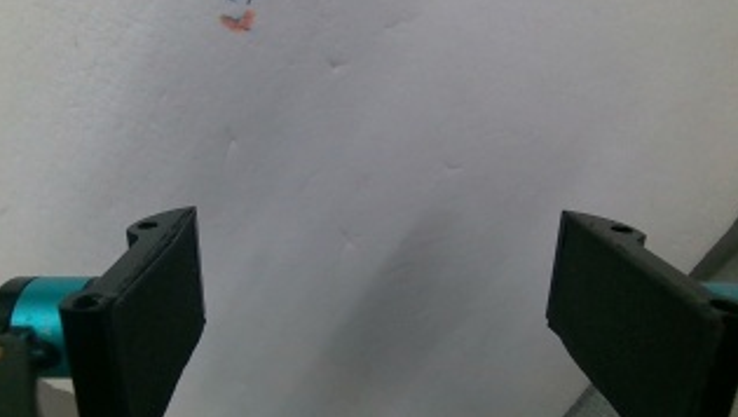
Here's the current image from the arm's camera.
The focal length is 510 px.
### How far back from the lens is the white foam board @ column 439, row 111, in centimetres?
13.6

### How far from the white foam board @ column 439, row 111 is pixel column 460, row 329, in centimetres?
6.2

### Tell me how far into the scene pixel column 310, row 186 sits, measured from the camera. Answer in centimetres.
13.9

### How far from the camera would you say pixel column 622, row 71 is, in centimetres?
13.5

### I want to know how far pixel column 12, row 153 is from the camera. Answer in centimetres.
13.7

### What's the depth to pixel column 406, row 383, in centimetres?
15.1

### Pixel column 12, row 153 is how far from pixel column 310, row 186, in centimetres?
8.6

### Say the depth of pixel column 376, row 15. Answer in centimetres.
13.1

